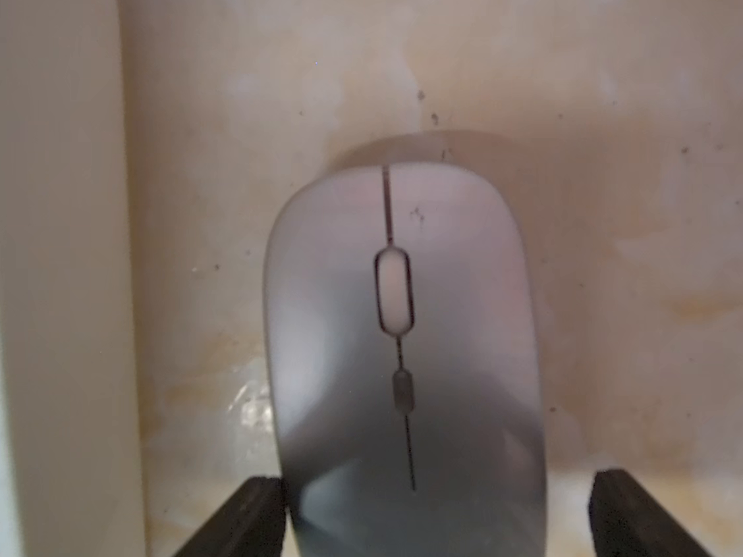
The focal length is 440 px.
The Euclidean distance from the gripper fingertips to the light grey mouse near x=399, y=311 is 43 millimetres.
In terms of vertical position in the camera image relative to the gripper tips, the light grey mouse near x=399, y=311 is further up.
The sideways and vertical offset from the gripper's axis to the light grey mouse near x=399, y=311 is 6 millimetres left and 42 millimetres up.
